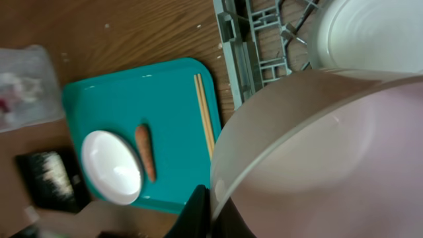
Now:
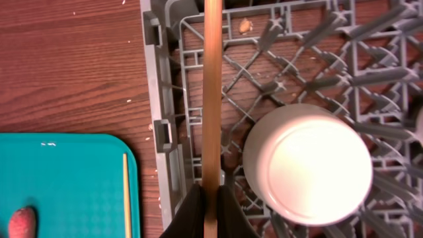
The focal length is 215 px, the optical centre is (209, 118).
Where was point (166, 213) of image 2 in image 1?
[237, 96]
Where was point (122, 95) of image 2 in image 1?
[193, 22]
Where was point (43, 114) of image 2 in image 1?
[139, 53]
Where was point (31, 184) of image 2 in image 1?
[141, 109]
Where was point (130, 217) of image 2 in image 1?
[213, 126]
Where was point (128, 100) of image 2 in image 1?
[198, 26]
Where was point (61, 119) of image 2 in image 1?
[152, 55]
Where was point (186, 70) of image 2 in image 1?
out of view
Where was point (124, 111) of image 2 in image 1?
[196, 36]
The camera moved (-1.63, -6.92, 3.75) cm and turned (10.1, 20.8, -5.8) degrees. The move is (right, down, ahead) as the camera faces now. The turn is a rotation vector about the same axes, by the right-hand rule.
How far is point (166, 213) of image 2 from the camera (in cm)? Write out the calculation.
Match in image 1: (237, 96)
Lens distortion: small
Corrected for the turn = (237, 96) rotated by (-10.1, -20.8, 5.8) degrees = (158, 133)
Disparity in y = 133 - 213 = -80 px
Pixels from centre = 133 - 118 = 15 px
Depth = (focal length * move down - pixels from centre * move ahead) / disparity = (215 * (-6.92) - 15 * 3.75) / (-80) = (-1487.8 - 56.25) / (-80) = -1544.05 / (-80) = 19.3 cm
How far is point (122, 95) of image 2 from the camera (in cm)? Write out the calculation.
Match in image 1: (193, 22)
Lens distortion: small
Corrected for the turn = (193, 22) rotated by (-10.1, -20.8, 5.8) degrees = (121, 53)
Disparity in y = 53 - 95 = -42 px
Pixels from centre = 53 - 118 = -65 px
Depth = (focal length * move down - pixels from centre * move ahead) / disparity = (215 * (-6.92) - (-65) * 3.75) / (-42) = (-1487.8 - (-243.75)) / (-42) = -1244.05 / (-42) = 29.6 cm
